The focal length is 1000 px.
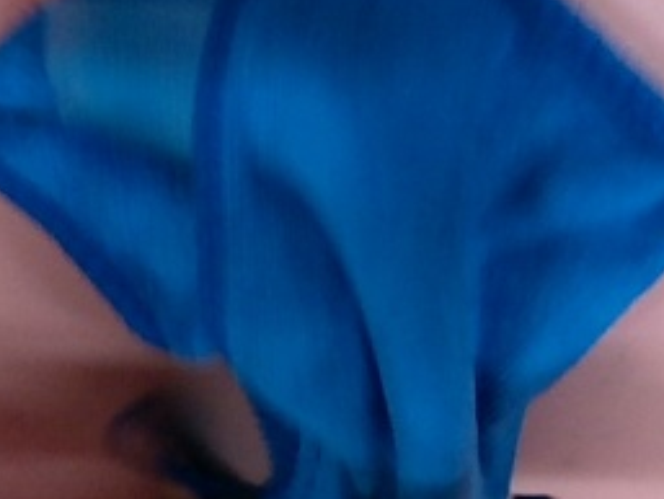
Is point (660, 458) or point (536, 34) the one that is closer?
point (536, 34)

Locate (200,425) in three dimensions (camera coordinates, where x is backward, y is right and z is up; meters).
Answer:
(-0.210, -0.026, -0.035)

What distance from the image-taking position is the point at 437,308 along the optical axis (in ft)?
0.50

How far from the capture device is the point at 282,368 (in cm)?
16.1

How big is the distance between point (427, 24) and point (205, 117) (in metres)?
0.04

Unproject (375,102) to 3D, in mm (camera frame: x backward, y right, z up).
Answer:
(-150, 7, 22)

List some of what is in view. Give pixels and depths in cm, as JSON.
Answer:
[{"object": "rag", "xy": [368, 208], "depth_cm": 15.2}]

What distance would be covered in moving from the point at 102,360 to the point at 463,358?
0.275 feet

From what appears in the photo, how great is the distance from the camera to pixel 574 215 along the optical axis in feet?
0.52

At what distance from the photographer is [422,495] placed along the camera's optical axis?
0.16 m

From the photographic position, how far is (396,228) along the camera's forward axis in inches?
5.99

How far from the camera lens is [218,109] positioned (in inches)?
6.11

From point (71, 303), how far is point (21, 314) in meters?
0.01

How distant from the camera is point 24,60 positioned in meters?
0.17

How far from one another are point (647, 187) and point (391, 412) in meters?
0.06

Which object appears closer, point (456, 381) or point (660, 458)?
point (456, 381)

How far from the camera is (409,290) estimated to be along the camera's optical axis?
0.15m
